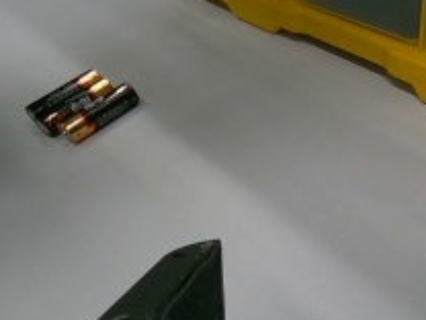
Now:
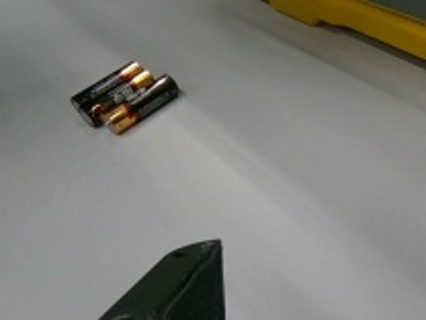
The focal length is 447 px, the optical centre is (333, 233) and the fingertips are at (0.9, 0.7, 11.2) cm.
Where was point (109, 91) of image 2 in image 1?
[67, 99]
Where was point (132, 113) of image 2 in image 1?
[90, 122]
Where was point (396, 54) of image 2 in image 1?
[355, 62]
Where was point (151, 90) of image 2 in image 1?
[111, 98]
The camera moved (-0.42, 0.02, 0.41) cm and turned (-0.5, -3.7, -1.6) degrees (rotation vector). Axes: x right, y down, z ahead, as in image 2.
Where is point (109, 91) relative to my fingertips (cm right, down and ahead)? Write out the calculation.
Match in image 1: (67, 99)
Lens distortion: small
Corrected for the turn = (67, 99) rotated by (0.5, 3.7, 1.6) degrees = (108, 93)
Parallax in y = 93 - 91 = 2 px, too small to triangulate
Estimated depth ≈ 27.8 cm
Right of the camera = (x - centre x) · depth / focal length = (109 - 333) · 27.8 / 447 = -13.9 cm
Down from the camera = (y - centre y) · depth / focal length = (91 - 233) · 27.8 / 447 = -8.8 cm
Offset = (right, down, depth) - fingertips = (-13.9, -8.8, 27.8) - (0.9, 0.7, 11.2) = (-14.8, -9.5, 16.6) cm
Would closing now pinch that exact spot? no
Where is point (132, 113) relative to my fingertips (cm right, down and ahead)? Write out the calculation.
Match in image 1: (90, 122)
Lens distortion: small
Corrected for the turn = (90, 122) rotated by (0.5, 3.7, 1.6) degrees = (129, 115)
Parallax in x = 129 - 132 = -3 px, too small to triangulate
Estimated depth ≈ 26.9 cm
Right of the camera = (x - centre x) · depth / focal length = (132 - 333) · 26.9 / 447 = -12.1 cm
Down from the camera = (y - centre y) · depth / focal length = (113 - 233) · 26.9 / 447 = -7.2 cm
Offset = (right, down, depth) - fingertips = (-12.1, -7.2, 26.9) - (0.9, 0.7, 11.2) = (-13.0, -7.9, 15.7) cm
Would closing now pinch that exact spot? no
